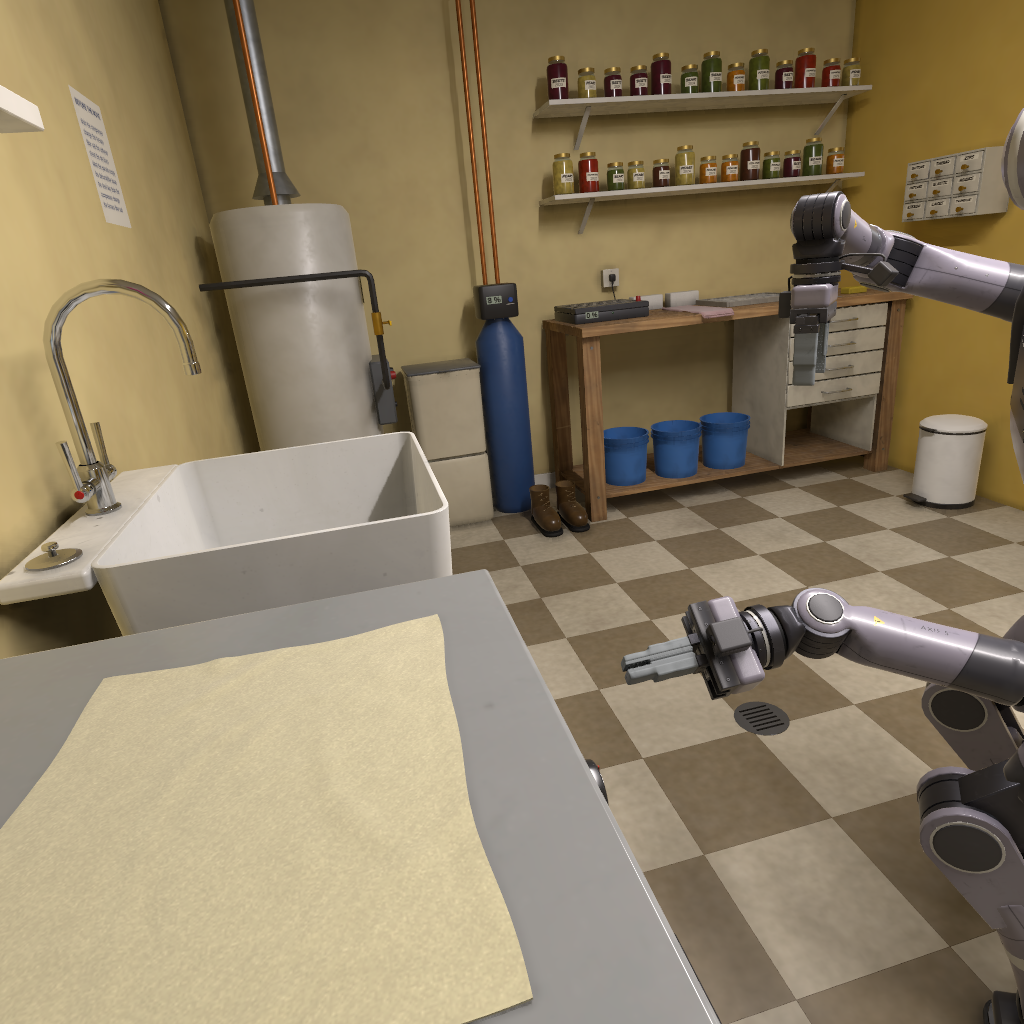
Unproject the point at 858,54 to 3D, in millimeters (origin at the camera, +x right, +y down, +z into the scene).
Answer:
(1715, -2265, 3300)

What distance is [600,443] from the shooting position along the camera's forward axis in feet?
10.00

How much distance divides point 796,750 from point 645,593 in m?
0.89

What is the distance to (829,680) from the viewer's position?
6.208ft

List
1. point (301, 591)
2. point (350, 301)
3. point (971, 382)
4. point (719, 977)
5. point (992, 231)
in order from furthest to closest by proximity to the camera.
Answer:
point (971, 382)
point (992, 231)
point (350, 301)
point (719, 977)
point (301, 591)

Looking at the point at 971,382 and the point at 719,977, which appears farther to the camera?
the point at 971,382

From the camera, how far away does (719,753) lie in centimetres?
166.0

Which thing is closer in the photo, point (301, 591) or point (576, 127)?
point (301, 591)

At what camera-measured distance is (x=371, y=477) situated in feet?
4.85

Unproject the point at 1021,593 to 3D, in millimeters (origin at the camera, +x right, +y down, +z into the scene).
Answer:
(1709, 273, 2235)

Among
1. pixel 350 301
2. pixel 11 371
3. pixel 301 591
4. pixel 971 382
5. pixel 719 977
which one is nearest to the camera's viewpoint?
pixel 301 591

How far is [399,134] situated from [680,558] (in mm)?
2235

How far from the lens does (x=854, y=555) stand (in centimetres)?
260.5

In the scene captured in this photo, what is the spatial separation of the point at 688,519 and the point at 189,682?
2723 millimetres

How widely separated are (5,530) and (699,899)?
1.34 m

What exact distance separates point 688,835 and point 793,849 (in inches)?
8.29

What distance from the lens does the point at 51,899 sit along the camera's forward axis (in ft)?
1.33

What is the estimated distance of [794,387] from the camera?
125.24 inches

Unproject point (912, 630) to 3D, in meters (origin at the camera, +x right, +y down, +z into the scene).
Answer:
(0.412, 0.122, 0.685)

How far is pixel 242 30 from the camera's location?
2.23m

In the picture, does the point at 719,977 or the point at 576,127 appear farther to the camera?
the point at 576,127

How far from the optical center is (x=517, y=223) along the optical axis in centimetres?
321.6

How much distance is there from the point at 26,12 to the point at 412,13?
1.99m
